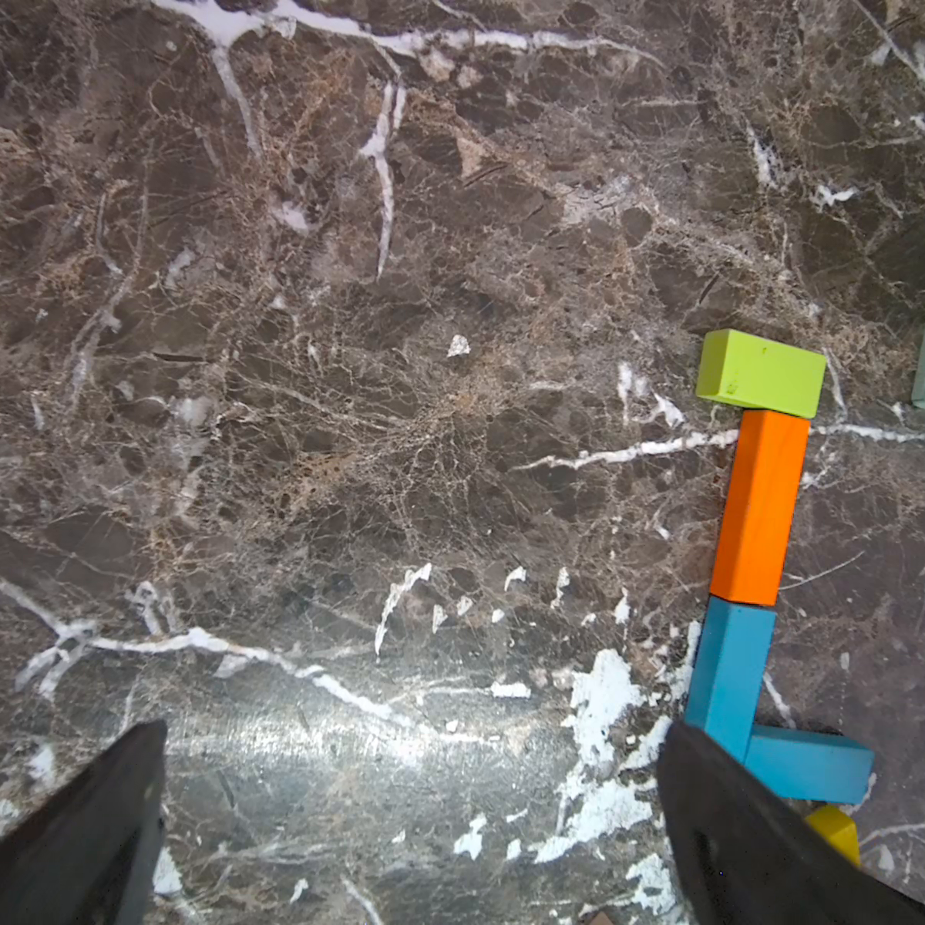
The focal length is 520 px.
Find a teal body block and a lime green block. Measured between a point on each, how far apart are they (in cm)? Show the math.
Teal body block: at (731, 660), depth: about 25.8 cm
Lime green block: at (756, 374), depth: about 24.8 cm
Gap in the image plane: about 13.2 cm
Depth gap = 25.8 - 24.8 = 1.0 cm
Straight-line distance = sqrt(gap in the image plane^2 + depth gap^2) = sqrt(13.2^2 + 1.0^2) = 13.2 cm
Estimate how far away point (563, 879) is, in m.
0.26
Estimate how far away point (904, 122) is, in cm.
27.6
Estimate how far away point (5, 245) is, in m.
0.18
